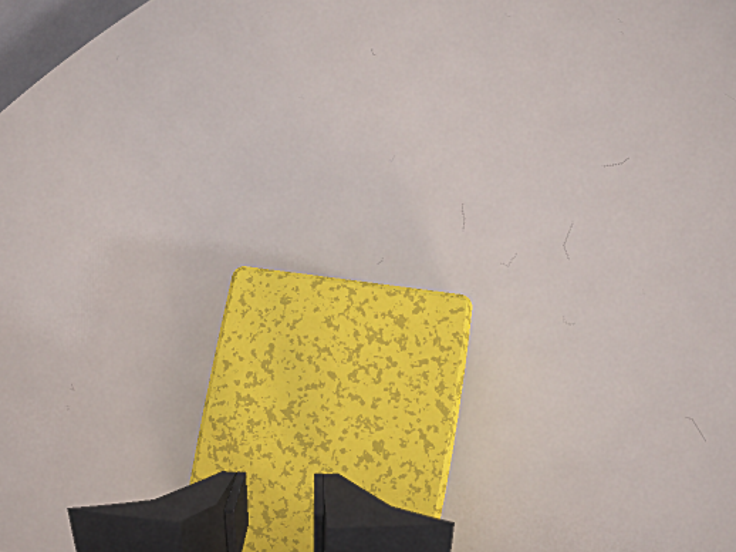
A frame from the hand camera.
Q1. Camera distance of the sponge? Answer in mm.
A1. 138 mm

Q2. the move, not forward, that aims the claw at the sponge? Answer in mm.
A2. 12 mm right, then 19 mm up

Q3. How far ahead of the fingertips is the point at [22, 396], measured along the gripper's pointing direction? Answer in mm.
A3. 69 mm

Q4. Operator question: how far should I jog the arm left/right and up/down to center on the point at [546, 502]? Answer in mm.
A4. 84 mm right, then 21 mm down

